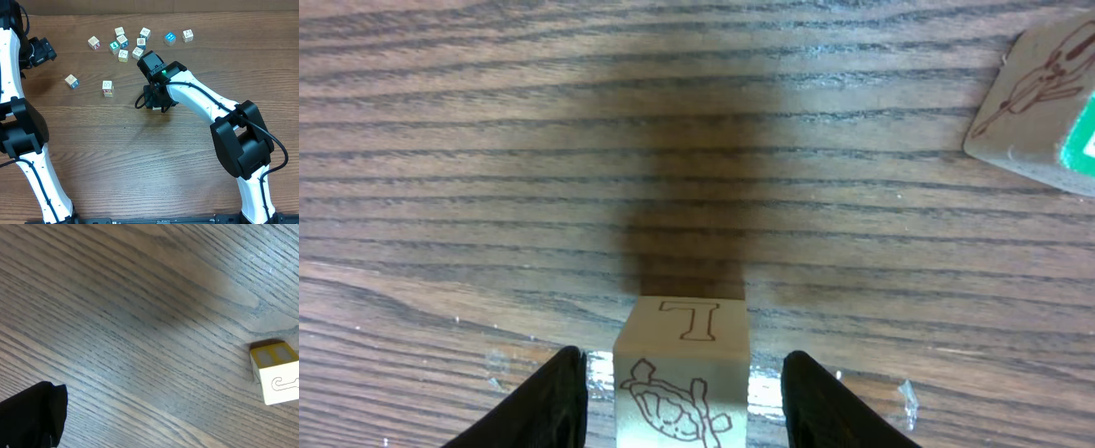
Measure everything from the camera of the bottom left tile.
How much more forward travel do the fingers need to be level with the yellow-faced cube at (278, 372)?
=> About 7.2cm, forward only.
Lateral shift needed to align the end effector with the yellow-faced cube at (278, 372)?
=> Looks like 6.1cm right.
